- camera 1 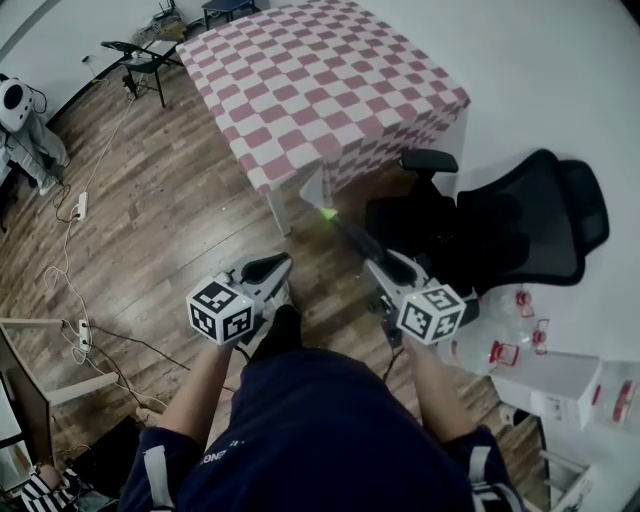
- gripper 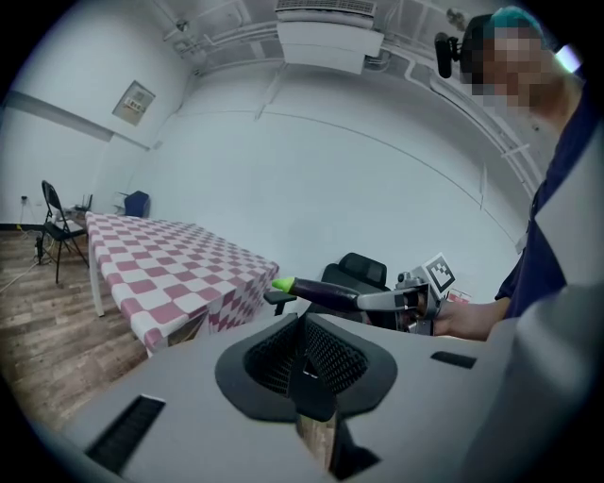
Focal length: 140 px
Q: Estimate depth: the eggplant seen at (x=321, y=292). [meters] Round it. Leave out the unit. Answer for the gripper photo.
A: 0.22
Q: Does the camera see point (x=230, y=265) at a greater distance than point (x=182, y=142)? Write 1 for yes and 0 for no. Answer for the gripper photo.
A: 0
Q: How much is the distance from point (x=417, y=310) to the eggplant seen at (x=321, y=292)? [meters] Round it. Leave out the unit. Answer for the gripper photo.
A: 0.17
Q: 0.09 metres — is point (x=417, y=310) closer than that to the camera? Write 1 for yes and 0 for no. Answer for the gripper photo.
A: 0
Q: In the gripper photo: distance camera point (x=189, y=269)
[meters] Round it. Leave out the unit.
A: 0.52
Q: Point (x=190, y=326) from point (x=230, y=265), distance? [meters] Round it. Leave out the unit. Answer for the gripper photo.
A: 0.46
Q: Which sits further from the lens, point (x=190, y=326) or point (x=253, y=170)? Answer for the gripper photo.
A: point (x=253, y=170)
